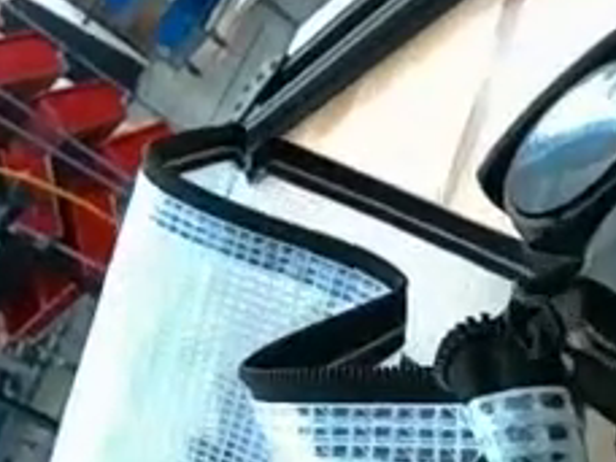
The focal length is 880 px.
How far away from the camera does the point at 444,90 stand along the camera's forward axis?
1.512 feet

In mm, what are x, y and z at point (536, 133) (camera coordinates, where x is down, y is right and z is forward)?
(-32, 75, 285)

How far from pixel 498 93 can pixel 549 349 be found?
323 mm

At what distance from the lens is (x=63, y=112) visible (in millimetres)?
4731

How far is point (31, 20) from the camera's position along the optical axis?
4840 mm

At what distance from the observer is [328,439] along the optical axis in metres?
0.125

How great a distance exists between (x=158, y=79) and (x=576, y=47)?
4.846 m

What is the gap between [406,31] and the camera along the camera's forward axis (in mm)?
552

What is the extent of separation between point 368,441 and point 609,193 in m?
0.146

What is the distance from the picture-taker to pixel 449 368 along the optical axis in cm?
10.0

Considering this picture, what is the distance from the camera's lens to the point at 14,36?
4710 mm

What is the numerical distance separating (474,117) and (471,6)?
0.114 m

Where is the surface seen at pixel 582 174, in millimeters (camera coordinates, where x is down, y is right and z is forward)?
(-17, 80, 251)

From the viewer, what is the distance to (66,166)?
462.3cm

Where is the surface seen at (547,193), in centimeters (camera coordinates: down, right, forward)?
(-1.2, 7.2, 26.0)

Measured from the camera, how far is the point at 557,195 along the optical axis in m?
0.255
